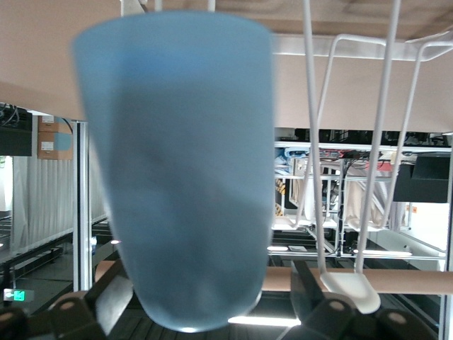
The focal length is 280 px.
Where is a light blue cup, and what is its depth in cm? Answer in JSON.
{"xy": [175, 84], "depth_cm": 9.8}
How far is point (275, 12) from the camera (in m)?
0.185
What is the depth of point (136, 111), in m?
0.100
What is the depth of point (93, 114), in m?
0.105
